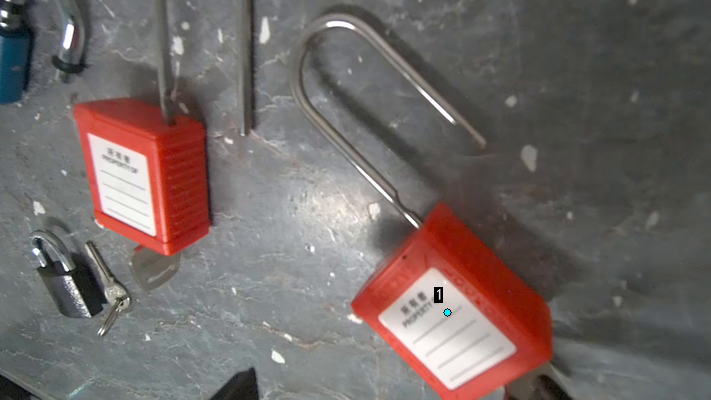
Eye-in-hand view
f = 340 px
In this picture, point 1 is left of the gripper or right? right
